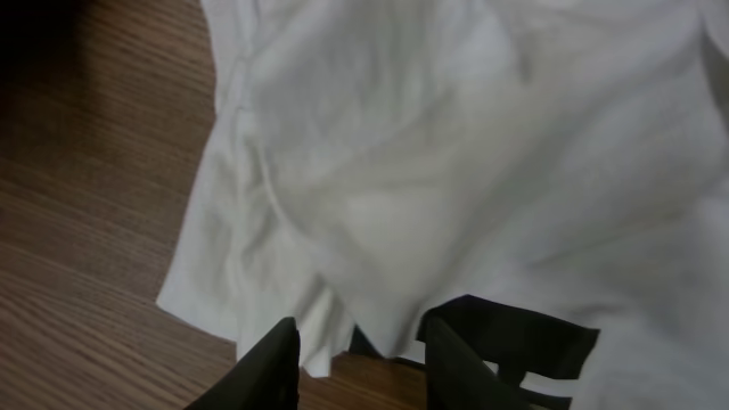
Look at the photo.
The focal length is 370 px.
[request] is the white fabric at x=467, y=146 left of the jaws
Yes or no?
[reply] No.
[request] Looking down the gripper's axis, how far ahead of the tips is the white fabric? Use centimeters. Just the number.
[reply] 5.0
